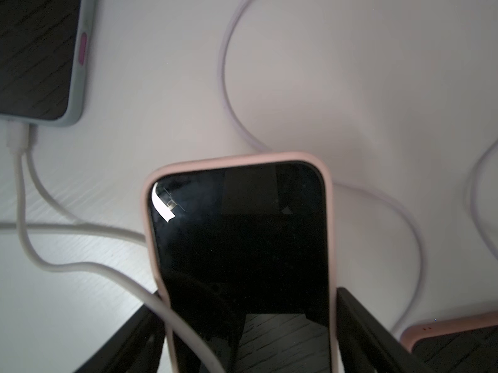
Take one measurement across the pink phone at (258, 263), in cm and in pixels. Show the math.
Real size ≈ 7.8 cm
Edges: (152, 267), (334, 261)
Size in pixels = √((334 - 152)² + (267 - 261)²) = 182 px
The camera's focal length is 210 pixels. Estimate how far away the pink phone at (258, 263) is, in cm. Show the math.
Depth = focal length × real size / size in pixels = 210 × 7.8 / 182 = 9.0 cm
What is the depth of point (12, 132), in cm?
14.9
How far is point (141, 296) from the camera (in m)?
0.086
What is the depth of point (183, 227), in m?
0.089
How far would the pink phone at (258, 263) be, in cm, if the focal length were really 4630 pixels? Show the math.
Depth = focal length × real size / size in pixels = 4630 × 7.8 / 182 = 198.4 cm
